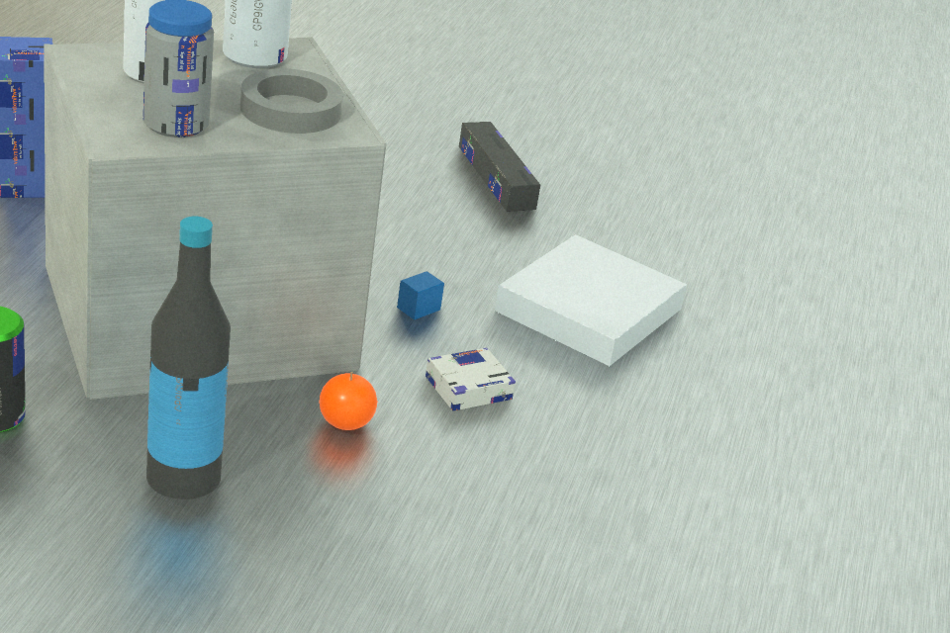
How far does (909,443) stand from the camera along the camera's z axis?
191.7 cm

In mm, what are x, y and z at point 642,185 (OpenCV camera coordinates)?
(245, -192, 2387)

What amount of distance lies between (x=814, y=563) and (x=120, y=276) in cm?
78.6

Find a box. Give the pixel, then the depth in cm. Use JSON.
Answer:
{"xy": [470, 379], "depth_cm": 185.9}

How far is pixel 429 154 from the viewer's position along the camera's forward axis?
7.800 feet

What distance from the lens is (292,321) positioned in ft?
5.96

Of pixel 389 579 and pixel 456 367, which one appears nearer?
pixel 389 579

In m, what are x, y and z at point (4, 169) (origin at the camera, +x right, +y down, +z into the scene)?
(-0.603, -0.188, 2.089)

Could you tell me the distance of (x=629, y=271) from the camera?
6.857 ft

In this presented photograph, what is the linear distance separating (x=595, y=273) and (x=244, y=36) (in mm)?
545

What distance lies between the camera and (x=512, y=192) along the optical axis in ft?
7.37

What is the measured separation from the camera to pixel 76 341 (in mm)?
1806

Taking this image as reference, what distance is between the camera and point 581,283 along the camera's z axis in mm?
2049

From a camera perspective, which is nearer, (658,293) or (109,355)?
(109,355)

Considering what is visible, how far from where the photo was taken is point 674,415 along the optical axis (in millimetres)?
1900

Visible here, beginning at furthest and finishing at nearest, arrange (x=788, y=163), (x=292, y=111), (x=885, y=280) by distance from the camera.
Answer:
(x=788, y=163) → (x=885, y=280) → (x=292, y=111)

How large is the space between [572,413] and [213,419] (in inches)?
17.79

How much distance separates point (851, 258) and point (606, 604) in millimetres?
864
